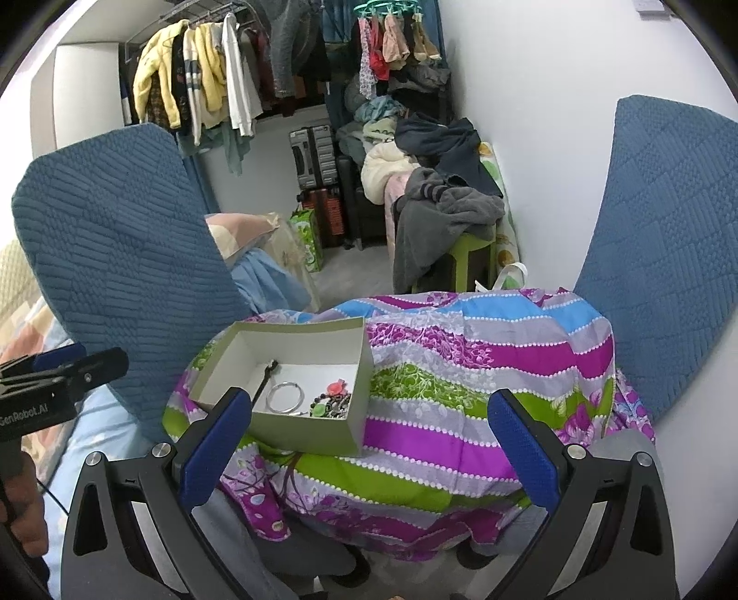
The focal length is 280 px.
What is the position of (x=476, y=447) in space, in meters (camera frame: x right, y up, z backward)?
(0.152, -0.193, -0.338)

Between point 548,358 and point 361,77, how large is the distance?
137.2cm

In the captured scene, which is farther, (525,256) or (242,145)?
(242,145)

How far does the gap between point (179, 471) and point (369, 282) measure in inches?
59.47

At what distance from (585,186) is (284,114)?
2105 millimetres

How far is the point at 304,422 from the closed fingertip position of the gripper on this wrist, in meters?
0.21

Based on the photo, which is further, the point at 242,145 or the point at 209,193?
the point at 209,193

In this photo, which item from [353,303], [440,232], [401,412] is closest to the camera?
[401,412]

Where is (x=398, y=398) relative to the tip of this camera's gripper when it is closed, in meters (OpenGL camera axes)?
(0.046, -0.100, -0.284)

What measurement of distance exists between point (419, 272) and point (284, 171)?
1.77m

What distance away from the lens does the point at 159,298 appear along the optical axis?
356 mm

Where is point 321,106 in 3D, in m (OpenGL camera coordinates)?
(-0.351, 1.562, -1.781)

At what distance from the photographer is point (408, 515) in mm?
318

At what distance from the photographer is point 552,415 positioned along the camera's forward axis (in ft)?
1.17

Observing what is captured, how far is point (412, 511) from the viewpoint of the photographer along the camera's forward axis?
1.019 ft

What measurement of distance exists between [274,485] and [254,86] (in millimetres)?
1867

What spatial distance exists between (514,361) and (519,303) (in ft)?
0.44

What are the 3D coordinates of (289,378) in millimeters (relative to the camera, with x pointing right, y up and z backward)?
(-142, -130, -498)

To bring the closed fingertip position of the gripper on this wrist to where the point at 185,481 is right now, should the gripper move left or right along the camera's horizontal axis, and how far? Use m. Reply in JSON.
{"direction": "left", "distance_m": 0.053}

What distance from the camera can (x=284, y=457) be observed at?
367mm

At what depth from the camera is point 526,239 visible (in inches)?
34.62

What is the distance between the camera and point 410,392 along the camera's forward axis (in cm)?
40.2

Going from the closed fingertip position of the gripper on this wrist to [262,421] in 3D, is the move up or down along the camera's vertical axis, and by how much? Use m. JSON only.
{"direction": "down", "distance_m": 0.107}

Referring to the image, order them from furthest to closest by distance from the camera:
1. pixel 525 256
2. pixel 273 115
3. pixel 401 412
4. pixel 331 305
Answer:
pixel 273 115 → pixel 331 305 → pixel 525 256 → pixel 401 412

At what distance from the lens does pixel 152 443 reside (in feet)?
0.98

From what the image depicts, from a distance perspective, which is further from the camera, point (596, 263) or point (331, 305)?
point (331, 305)

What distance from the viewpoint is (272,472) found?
34.3 centimetres
